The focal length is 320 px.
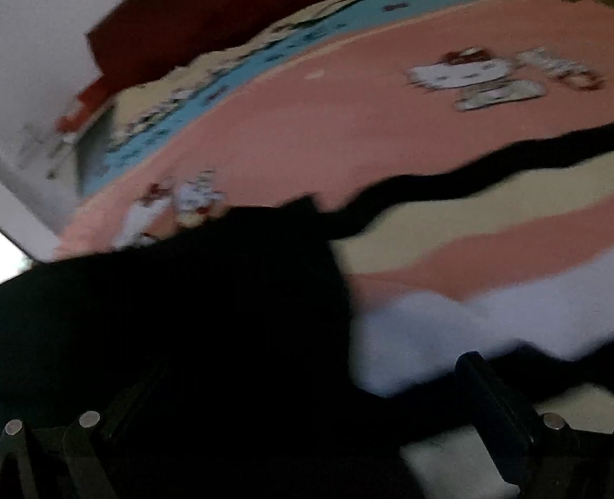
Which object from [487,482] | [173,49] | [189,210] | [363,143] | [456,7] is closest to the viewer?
[487,482]

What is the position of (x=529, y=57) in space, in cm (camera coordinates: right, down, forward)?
(31.0, -28.0, 30.0)

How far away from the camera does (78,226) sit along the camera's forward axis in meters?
0.679

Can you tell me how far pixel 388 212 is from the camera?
244 millimetres

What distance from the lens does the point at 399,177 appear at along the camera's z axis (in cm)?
26.2

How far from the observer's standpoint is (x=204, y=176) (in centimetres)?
44.5

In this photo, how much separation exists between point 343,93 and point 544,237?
35.3 cm

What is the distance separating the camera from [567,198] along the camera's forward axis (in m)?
0.173

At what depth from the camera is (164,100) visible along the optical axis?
100.7 centimetres

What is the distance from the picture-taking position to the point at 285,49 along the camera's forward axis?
736 millimetres

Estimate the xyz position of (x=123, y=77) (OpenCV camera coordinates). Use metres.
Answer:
(-0.825, -0.773, 1.080)

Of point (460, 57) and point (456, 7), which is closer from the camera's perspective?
point (460, 57)

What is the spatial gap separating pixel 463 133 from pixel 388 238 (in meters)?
0.146

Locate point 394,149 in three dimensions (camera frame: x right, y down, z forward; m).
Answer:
(0.087, -0.101, 0.297)

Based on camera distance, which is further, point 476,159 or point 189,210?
point 189,210

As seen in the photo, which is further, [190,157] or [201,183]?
[190,157]

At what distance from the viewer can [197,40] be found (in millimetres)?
1019

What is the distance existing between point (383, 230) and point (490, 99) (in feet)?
0.711

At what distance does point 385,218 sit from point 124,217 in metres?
0.484

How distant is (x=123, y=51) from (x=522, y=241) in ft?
5.007

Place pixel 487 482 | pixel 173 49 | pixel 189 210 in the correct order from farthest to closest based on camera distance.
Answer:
pixel 173 49, pixel 189 210, pixel 487 482

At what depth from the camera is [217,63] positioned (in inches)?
38.48

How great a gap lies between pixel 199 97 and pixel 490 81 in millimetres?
778
